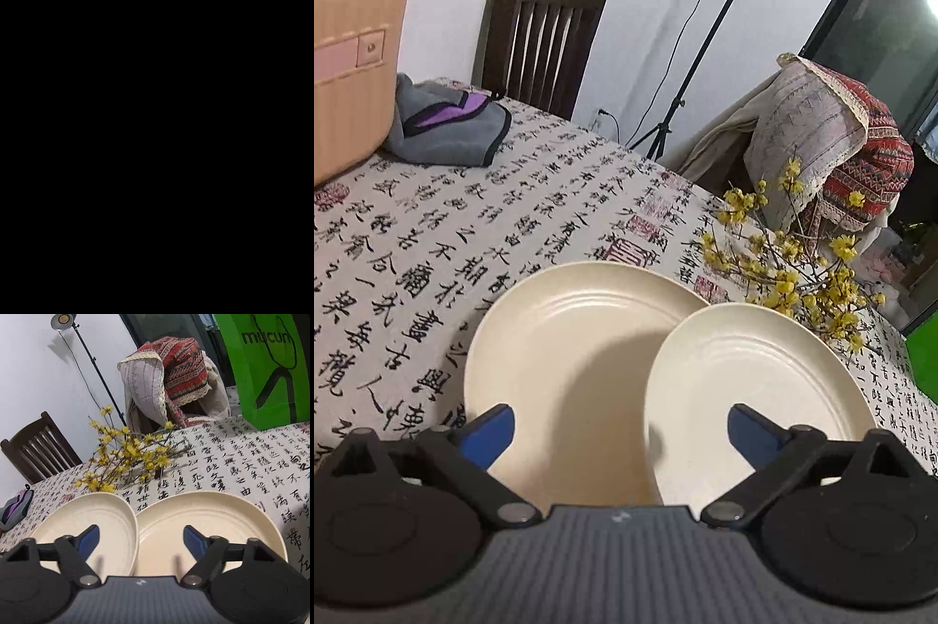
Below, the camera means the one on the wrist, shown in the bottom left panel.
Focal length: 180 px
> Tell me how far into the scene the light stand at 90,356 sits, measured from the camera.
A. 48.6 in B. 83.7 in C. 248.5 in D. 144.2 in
A
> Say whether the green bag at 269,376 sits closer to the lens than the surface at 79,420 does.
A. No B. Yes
B
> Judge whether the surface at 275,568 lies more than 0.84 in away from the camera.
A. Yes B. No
A
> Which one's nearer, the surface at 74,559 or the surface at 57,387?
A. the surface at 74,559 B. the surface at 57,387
A
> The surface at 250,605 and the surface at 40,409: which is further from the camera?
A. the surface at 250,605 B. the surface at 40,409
B
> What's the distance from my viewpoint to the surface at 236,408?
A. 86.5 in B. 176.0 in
A
